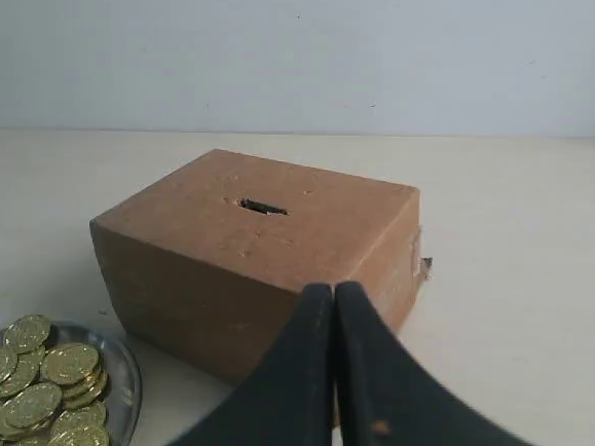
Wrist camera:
Q1. Hey, is the box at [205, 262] within 11 cm of your fingertips right now? Yes or no?
A1. No

Q2. I want to know how far the plate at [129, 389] is from the camera. Report lengths in cm. No need to be exact.
A2. Around 36 cm

Q3. what's the in-plane offset to the plate from the tool tip's line
Report lengths in cm. No need to be exact.
A3. Left: 14 cm / down: 19 cm

